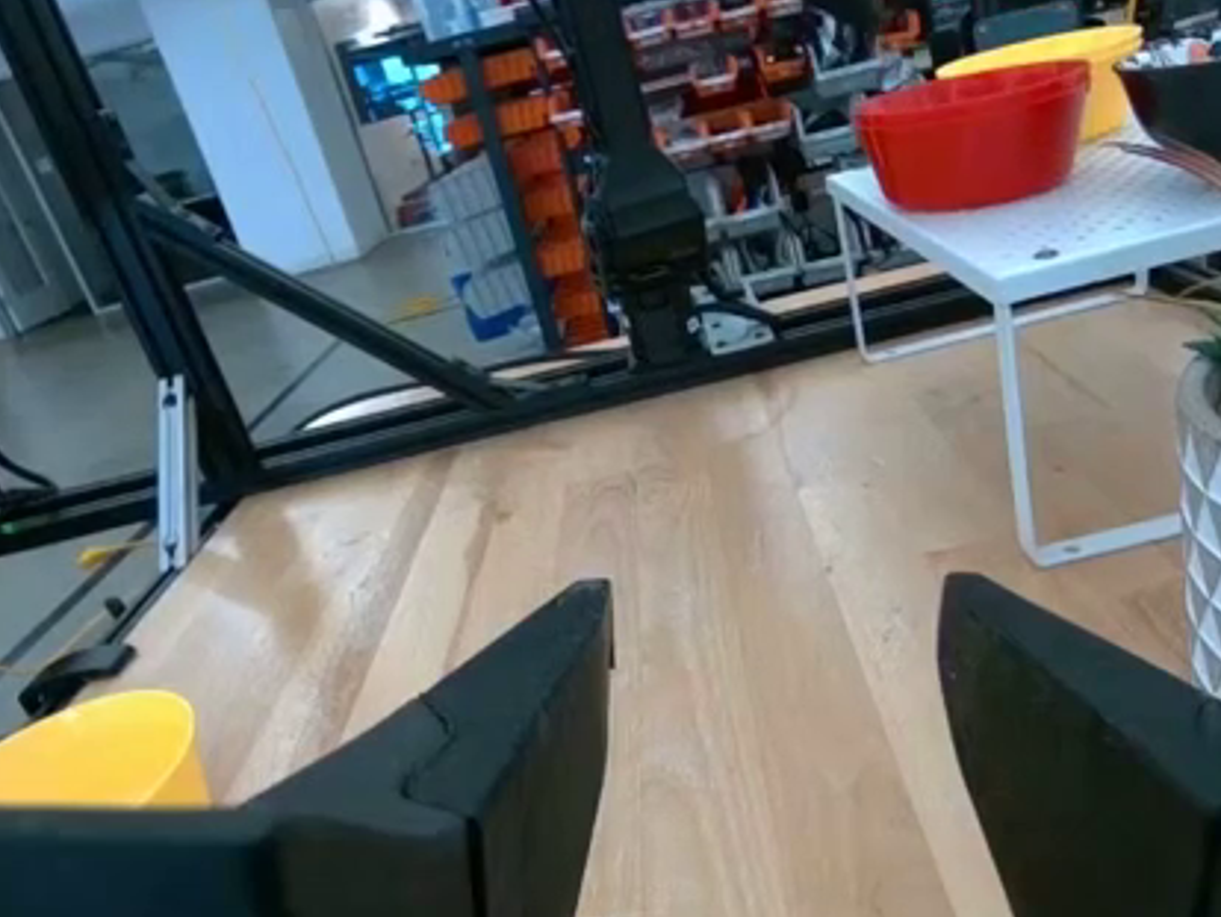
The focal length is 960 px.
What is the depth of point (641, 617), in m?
0.47
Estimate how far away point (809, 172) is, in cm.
222.5
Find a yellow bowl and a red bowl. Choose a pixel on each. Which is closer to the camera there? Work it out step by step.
Yellow bowl: pixel (104, 756), depth ≈ 41.4 cm
Red bowl: pixel (971, 140), depth ≈ 46.4 cm
Comparison: 41.4 < 46.4
Closer: yellow bowl
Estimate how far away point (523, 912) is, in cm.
7.0
